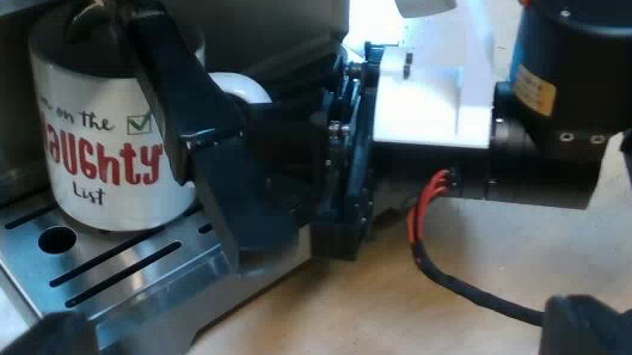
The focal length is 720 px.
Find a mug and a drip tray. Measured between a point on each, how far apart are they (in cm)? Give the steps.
Mug: at (112, 183), depth ≈ 35.8 cm
Drip tray: at (152, 286), depth ≈ 36.4 cm
Gap across the image ≈ 5.5 cm
Depth gap = 36.4 − 35.8 = 0.6 cm
Distance = √(gap across the image² + depth gap²) = √(5.5² + 0.6²) = 5.5 cm
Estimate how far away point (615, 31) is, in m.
0.262
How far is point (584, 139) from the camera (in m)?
0.298
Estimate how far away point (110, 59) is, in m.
0.329
